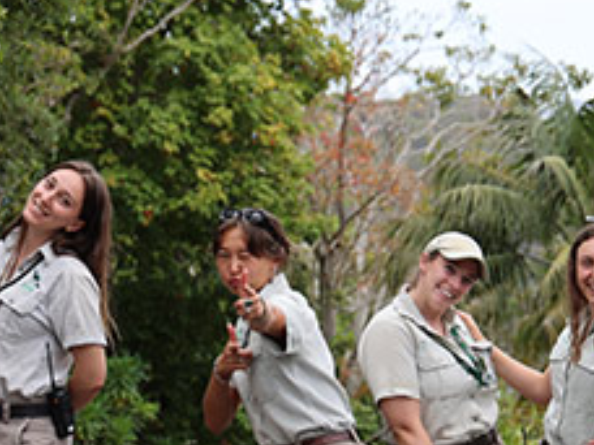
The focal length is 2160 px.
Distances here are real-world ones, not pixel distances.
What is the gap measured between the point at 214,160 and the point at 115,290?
281 centimetres

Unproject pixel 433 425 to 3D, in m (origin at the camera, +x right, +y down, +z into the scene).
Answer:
(0.44, 0.65, 6.91)

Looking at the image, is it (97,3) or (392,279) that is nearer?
(97,3)

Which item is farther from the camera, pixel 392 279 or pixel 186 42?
pixel 392 279

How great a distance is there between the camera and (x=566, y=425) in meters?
6.82

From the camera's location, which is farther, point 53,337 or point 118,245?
point 118,245

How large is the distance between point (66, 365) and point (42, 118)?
45.9 feet

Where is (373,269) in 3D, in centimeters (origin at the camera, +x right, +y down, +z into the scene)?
(142, 87, 3993)

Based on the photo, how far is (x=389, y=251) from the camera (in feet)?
129

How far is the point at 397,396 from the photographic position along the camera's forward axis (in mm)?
6723

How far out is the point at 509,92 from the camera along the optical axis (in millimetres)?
42379

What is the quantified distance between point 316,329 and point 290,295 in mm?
135

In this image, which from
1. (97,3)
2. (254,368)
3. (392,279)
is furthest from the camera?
(392,279)

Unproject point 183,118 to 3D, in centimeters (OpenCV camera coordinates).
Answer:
(-151, -138, 2885)

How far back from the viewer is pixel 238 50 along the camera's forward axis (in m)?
29.6

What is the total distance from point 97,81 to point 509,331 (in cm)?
1241

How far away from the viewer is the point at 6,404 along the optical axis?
22.1ft

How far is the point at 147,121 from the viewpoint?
94.2 ft

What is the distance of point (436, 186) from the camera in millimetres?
38380

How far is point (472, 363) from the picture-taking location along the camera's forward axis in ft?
22.8

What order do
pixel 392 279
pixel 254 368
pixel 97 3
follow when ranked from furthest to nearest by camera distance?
1. pixel 392 279
2. pixel 97 3
3. pixel 254 368

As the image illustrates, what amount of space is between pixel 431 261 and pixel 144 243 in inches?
921

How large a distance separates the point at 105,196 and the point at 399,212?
3533 cm
